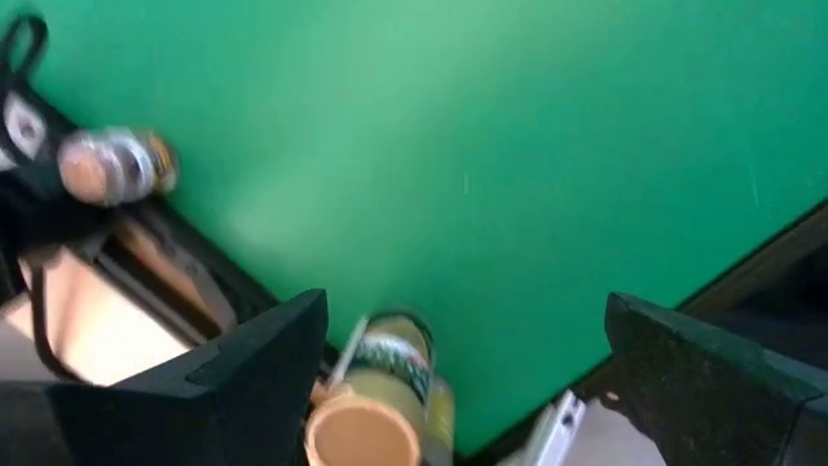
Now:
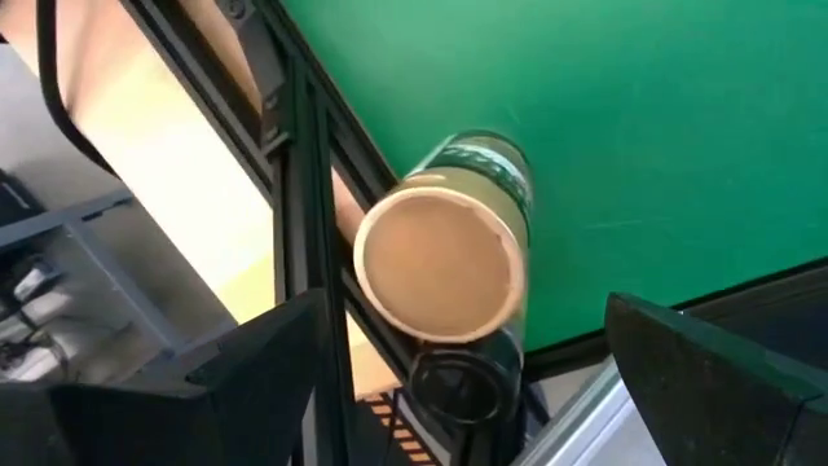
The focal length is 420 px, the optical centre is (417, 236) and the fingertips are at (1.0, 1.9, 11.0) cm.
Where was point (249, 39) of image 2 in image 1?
[202, 284]
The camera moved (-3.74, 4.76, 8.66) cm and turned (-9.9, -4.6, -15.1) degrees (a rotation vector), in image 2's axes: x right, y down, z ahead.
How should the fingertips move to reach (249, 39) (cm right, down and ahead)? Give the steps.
Match in image 1: (202, 284)
Lens distortion: small
Without the rotation = (202, 284) rotated by (9.9, 4.6, 15.1) degrees = (246, 160)
Shift in y = 160 - 39 = 121 px
Pixels from centre = 160 - 236 = -76 px
Depth = (focal length * move down - pixels from centre * move ahead) / shift = (420 * 4.76 - (-76) * 8.66) / 121 = (1999.2 - (-658.16)) / 121 = 2657.36 / 121 = 22.0 cm
Right of the camera = (x - centre x) * depth / focal length = (249 - 417) * 22.0 / 420 = -8.8 cm
Down from the camera = (y - centre y) * depth / focal length = (39 - 236) * 22.0 / 420 = -10.3 cm
From the fingertips = (right, down, depth) - fingertips = (-8.8, -10.3, 22.0) - (1.0, 1.9, 11.0) = (-9.8, -12.2, 11.0) cm
Between the fingers? no
